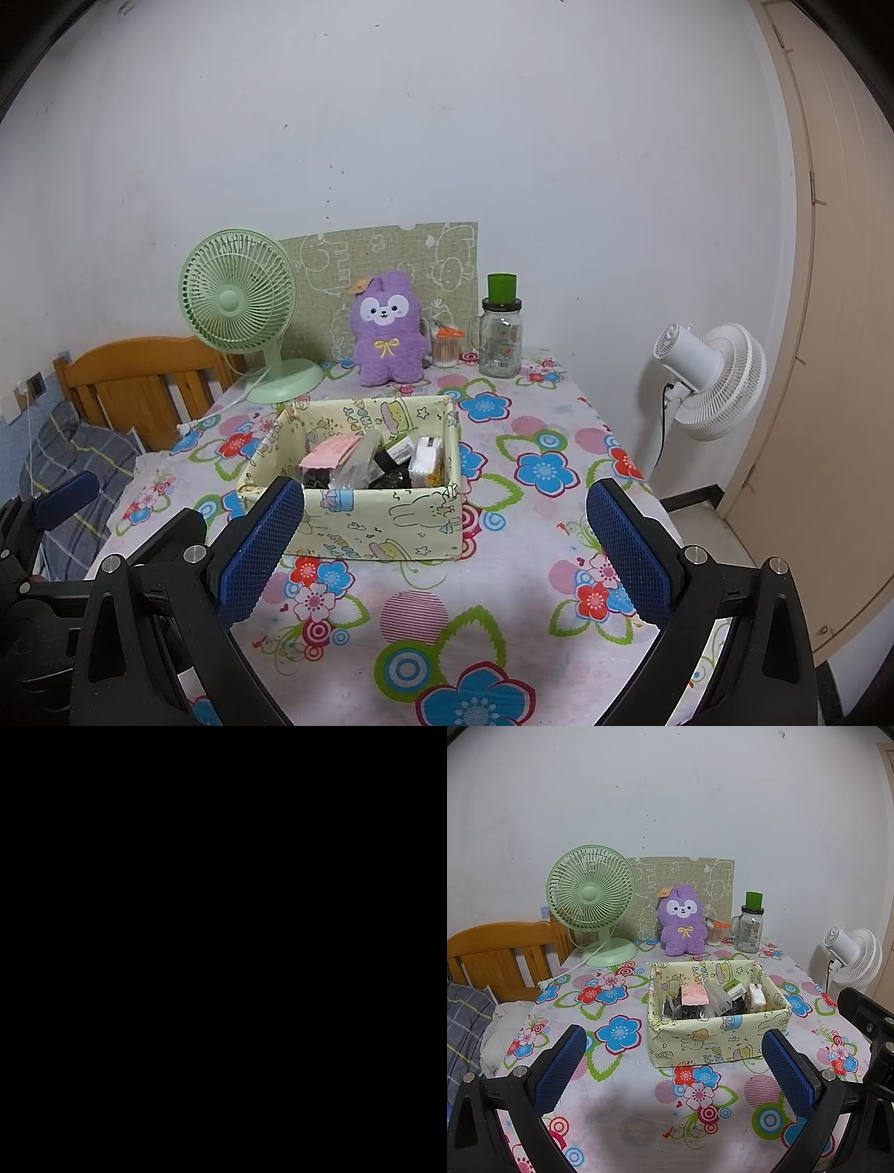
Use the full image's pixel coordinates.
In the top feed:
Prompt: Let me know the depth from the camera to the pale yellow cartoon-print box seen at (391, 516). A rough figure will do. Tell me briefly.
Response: Close to 10 inches.

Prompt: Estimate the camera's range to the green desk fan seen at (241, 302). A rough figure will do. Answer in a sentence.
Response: That's 18 inches.

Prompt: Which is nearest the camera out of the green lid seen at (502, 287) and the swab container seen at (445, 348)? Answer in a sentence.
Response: It's the green lid.

